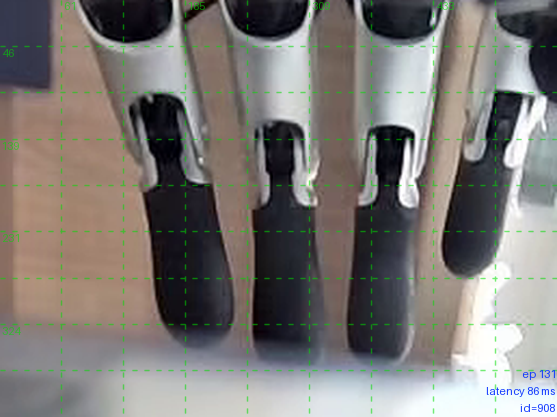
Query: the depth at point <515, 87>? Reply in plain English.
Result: Maybe 15.0 cm.
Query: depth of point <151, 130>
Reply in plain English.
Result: The depth is 14.4 cm.
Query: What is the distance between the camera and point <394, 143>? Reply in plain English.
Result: Depth: 16.7 cm.
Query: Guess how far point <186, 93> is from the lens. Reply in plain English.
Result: Its depth is about 14.2 cm.
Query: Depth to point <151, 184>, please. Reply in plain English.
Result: The camera is 14.9 cm from point <151, 184>.
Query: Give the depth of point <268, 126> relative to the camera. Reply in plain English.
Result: About 15.5 cm.
